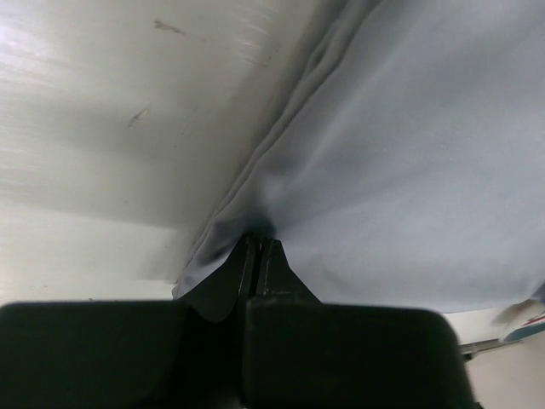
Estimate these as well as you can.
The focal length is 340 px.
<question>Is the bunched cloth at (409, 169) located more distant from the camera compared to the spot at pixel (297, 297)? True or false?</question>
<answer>true</answer>
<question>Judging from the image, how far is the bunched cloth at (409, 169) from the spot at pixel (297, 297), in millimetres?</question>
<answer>90 millimetres</answer>
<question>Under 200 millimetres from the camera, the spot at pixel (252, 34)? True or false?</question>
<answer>true</answer>
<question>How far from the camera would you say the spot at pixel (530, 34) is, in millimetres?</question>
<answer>109 millimetres</answer>
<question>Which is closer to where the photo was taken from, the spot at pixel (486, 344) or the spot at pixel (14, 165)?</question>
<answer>the spot at pixel (14, 165)</answer>
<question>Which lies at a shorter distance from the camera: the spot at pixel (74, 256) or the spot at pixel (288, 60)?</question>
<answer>the spot at pixel (288, 60)</answer>
